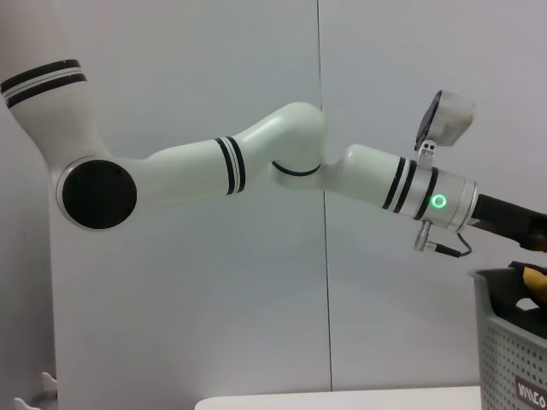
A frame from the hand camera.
the spot at (419, 112) distance from viewpoint (cm): 77
the spot at (155, 98) distance from lens (cm): 73
depth at the spot at (469, 59) (cm): 78
the spot at (71, 181) observed depth (cm): 44
the spot at (368, 284) z distance from camera (cm): 77
the spot at (209, 55) depth (from camera) (cm): 74
